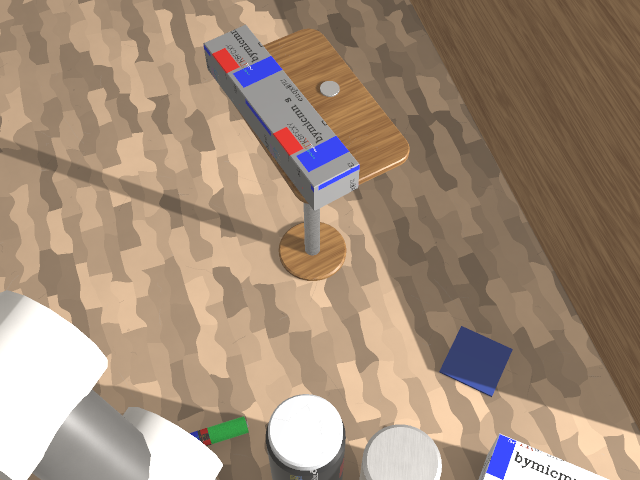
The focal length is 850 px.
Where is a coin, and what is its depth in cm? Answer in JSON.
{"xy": [329, 88], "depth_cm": 81.1}
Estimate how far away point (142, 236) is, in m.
1.042
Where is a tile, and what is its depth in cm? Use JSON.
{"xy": [476, 361], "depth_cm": 95.2}
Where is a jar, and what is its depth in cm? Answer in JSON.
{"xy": [306, 440], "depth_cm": 76.5}
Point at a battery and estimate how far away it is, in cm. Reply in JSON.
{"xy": [222, 431], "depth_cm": 89.5}
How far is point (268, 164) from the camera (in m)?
1.099
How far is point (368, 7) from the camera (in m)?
1.247
